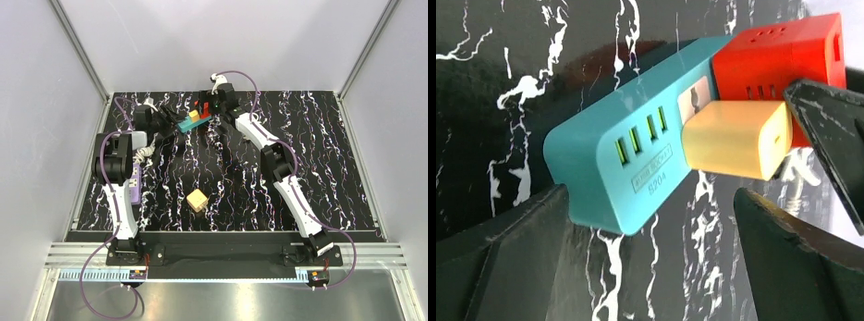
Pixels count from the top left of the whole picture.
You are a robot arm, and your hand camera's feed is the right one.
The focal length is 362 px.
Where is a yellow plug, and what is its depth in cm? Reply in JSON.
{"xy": [738, 138], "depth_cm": 16.8}
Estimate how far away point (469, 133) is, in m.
0.125
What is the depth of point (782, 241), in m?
0.100
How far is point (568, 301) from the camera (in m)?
0.169
